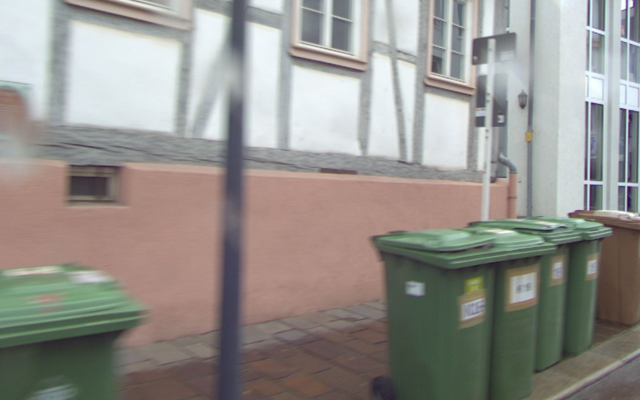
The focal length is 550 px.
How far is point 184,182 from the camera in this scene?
182 inches

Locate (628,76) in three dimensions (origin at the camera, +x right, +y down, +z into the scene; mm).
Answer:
(7868, -3045, 14357)

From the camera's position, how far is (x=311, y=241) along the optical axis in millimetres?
5608

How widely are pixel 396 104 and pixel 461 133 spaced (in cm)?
135

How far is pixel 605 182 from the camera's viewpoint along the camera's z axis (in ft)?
45.5

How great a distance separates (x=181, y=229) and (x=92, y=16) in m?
1.79

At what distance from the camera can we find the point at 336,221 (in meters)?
5.83

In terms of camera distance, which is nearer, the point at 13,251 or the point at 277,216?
the point at 13,251

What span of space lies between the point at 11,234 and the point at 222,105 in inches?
80.9

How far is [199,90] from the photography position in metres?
4.81

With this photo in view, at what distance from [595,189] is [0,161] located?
590 inches

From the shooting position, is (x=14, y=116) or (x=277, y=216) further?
(x=277, y=216)

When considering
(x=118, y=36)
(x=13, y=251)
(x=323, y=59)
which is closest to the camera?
(x=13, y=251)

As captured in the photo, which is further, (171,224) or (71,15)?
(171,224)

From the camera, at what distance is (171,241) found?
4573 millimetres

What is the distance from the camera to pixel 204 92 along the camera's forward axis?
4866 mm

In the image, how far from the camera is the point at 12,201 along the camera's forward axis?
3.75 m

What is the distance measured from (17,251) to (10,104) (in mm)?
999

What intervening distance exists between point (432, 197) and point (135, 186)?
3.80m

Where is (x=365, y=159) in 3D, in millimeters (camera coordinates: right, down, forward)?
(502, -446, 6253)

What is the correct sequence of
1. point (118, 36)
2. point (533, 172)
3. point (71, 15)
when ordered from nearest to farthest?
point (71, 15), point (118, 36), point (533, 172)

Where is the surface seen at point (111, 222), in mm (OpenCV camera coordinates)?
(-1624, 168, 4222)

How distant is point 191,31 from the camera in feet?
15.5
